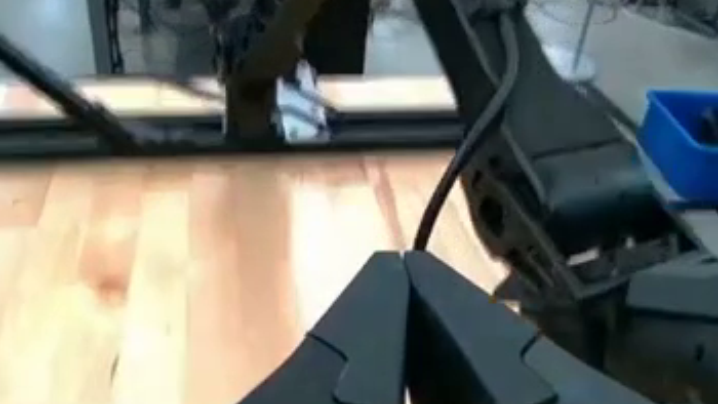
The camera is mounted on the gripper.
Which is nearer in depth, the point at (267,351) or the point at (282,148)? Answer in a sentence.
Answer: The nearer one is the point at (267,351).
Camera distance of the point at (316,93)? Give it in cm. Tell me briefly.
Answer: Roughly 81.3 cm.
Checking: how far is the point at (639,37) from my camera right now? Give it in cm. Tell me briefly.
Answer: Roughly 355.8 cm from the viewpoint.
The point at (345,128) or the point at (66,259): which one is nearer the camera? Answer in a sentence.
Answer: The point at (66,259) is closest.
